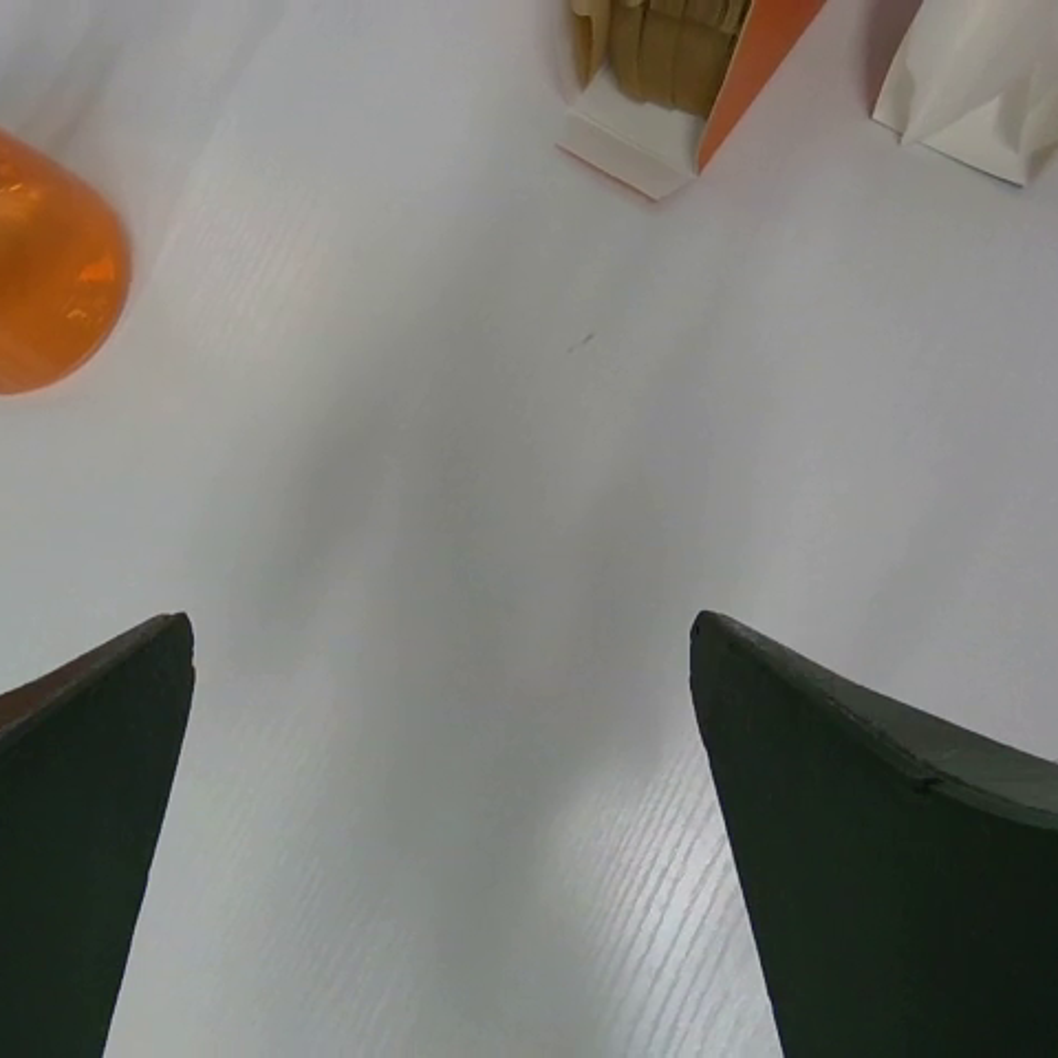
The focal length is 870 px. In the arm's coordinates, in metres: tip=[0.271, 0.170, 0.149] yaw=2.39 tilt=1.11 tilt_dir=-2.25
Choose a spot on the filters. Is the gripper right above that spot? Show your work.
Filters: pixel (677, 56)
Spot straight below the gripper: (509, 673)
Error right in the image ~ 0.062 m
Error up in the image ~ 0.192 m
Image right, in the arm's axes = (cos(yaw), sin(yaw)) = (cos(2.39), sin(2.39)) = (-0.731, 0.683)
Image up, in the arm's axes = (-sin(yaw), cos(yaw)) = (-0.683, -0.731)
Move = error right * image right + error up * image up = 0.062 * (-0.731, 0.683) + 0.192 * (-0.683, -0.731) = (-0.176, -0.098) m
Goal = tip + move = (0.271, 0.170) + (-0.176, -0.098) = (0.095, 0.072) m
Length of the move = sqrt((-0.176)**2 + (-0.098)**2) = 0.201 m
Lined up (within 0.02 m)? 0.201 >= 0.02, so no
